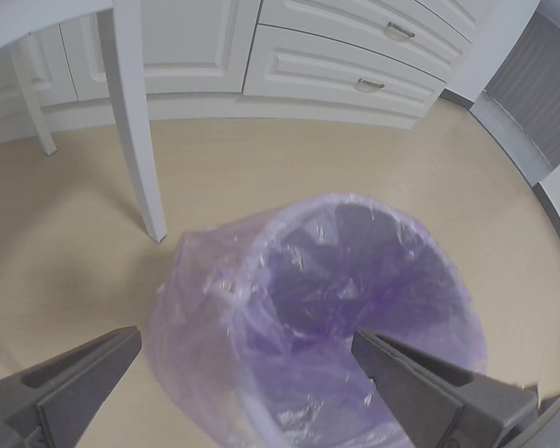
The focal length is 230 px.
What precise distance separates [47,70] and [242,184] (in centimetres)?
50.3

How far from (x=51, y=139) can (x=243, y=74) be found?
0.482 metres

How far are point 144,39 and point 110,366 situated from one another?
1.796ft

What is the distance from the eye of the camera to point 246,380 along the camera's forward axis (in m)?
0.109

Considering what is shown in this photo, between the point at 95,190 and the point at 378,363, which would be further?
the point at 95,190

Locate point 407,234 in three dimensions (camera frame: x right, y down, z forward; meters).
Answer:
(0.133, 0.012, 0.232)

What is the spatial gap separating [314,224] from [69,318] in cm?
38.2

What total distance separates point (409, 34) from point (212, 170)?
25.88 inches

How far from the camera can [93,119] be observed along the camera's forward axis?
437 mm

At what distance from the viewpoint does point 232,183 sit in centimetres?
49.3

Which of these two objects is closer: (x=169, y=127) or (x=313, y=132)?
(x=169, y=127)

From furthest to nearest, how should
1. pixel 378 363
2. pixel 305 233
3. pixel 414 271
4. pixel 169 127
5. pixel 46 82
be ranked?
pixel 169 127 → pixel 46 82 → pixel 414 271 → pixel 305 233 → pixel 378 363

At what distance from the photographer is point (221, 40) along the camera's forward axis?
40.8 cm

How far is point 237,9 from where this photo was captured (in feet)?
1.179

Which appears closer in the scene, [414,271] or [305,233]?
[305,233]

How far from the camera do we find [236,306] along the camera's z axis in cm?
13.1

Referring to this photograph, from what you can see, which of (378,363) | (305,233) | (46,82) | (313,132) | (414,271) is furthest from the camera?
(313,132)

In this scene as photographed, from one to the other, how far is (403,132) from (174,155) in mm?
909

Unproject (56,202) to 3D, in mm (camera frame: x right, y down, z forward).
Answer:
(-438, -40, 336)

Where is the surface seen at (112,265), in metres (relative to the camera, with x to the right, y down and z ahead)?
(-0.274, 0.072, 0.325)

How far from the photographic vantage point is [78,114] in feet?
1.324

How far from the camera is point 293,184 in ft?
1.787

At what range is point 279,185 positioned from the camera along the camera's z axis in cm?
53.2
